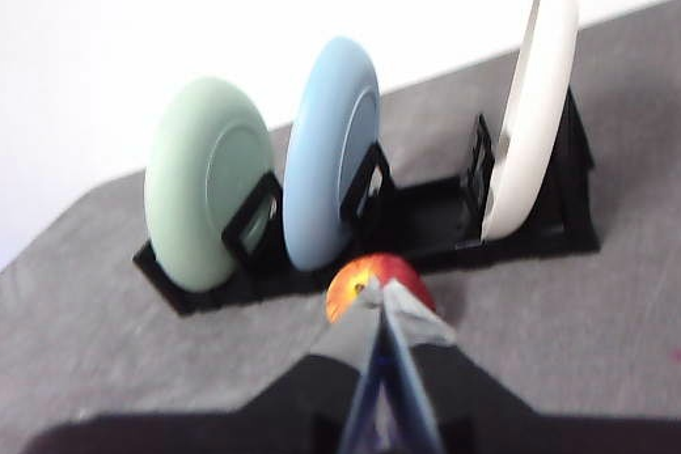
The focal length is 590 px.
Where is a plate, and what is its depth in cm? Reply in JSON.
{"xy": [211, 147], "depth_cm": 49.3}
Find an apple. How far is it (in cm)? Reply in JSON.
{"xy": [386, 266], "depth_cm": 39.1}
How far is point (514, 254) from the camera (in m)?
0.44
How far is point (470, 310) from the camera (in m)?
0.42
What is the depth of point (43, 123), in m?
1.02
